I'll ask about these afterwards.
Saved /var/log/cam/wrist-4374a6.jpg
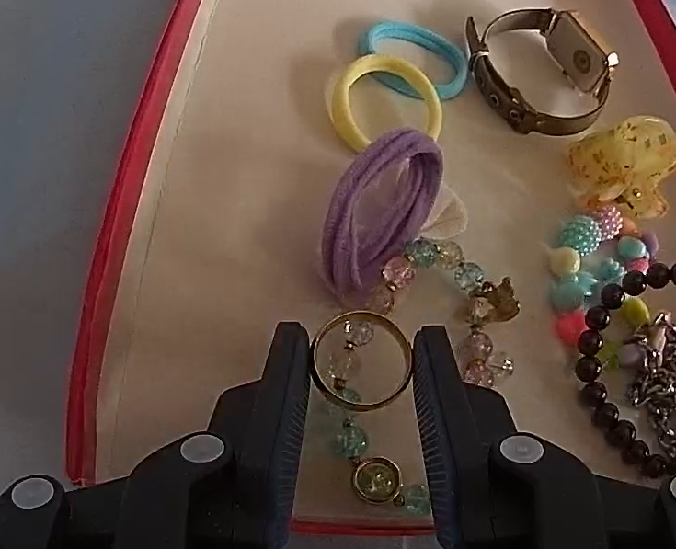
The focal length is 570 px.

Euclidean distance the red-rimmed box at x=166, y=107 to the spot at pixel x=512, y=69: 14 cm
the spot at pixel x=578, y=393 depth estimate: 15 cm
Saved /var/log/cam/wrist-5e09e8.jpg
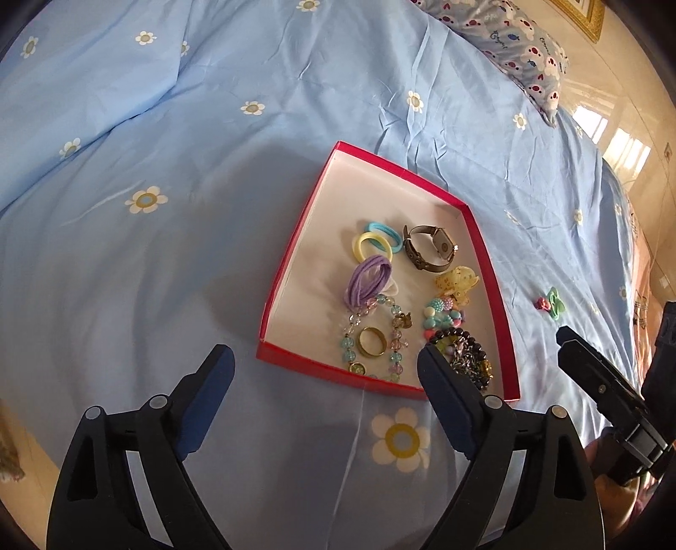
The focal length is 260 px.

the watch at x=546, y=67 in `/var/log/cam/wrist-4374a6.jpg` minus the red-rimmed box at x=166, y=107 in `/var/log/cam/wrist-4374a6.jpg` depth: 7 cm
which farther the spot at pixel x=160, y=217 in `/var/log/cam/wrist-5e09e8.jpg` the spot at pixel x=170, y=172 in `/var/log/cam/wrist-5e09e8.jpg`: the spot at pixel x=170, y=172 in `/var/log/cam/wrist-5e09e8.jpg`
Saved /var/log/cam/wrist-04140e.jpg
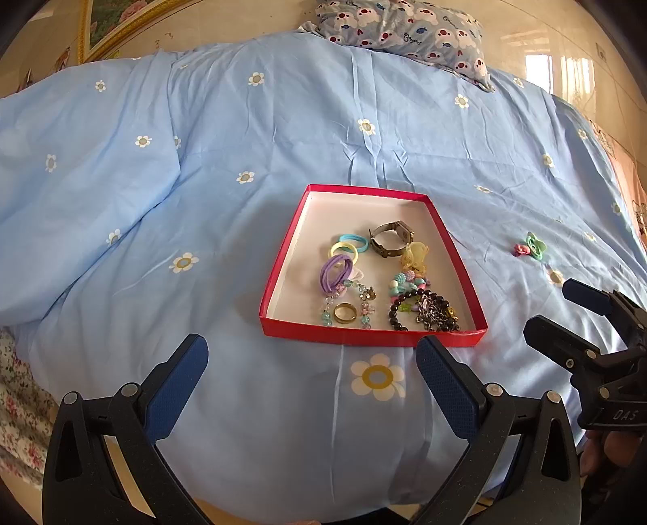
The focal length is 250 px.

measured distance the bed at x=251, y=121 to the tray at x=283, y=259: 50 cm
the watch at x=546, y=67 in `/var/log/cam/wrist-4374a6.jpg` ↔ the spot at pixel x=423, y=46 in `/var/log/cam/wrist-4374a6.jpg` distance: 6 cm
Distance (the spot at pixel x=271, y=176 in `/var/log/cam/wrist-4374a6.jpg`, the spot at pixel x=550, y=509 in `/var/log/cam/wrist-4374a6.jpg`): 12 cm
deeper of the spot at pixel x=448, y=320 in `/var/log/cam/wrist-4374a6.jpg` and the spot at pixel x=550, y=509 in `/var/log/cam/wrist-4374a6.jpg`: the spot at pixel x=448, y=320 in `/var/log/cam/wrist-4374a6.jpg`
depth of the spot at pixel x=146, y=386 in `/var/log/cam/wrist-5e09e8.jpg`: 13 cm
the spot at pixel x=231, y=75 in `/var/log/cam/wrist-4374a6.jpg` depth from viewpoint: 17 cm
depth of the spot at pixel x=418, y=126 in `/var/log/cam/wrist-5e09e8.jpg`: 45 cm
